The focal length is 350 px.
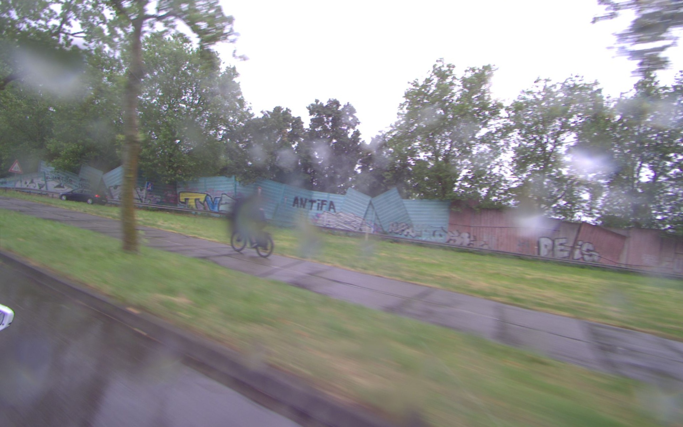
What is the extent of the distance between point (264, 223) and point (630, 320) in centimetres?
981

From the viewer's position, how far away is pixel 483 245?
35.3 metres

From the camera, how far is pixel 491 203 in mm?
35308

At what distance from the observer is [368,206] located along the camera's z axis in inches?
1436

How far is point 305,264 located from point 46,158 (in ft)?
160

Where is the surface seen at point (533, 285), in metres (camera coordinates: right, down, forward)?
(7.08, 2.24, 13.02)

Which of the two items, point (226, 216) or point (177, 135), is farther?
point (226, 216)

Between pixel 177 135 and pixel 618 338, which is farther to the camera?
pixel 177 135

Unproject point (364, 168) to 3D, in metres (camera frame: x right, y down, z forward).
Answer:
(2.43, -5.80, 39.05)

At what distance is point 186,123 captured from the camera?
34984mm

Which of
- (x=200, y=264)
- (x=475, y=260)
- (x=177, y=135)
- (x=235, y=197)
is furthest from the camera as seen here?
(x=235, y=197)

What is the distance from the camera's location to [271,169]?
40422mm

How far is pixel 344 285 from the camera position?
8392mm

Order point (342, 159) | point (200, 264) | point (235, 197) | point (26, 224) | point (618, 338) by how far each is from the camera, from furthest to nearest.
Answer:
point (342, 159)
point (235, 197)
point (26, 224)
point (200, 264)
point (618, 338)

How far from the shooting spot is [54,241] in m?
7.57

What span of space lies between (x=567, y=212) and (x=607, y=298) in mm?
32235

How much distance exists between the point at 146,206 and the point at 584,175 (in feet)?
142

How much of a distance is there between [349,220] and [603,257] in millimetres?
25329

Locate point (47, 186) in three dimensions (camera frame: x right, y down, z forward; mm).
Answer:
(-32918, -3902, 39084)

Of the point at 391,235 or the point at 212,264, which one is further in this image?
the point at 391,235

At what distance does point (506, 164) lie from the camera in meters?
38.1

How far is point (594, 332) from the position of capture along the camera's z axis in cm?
653

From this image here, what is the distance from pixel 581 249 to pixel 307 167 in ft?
95.0
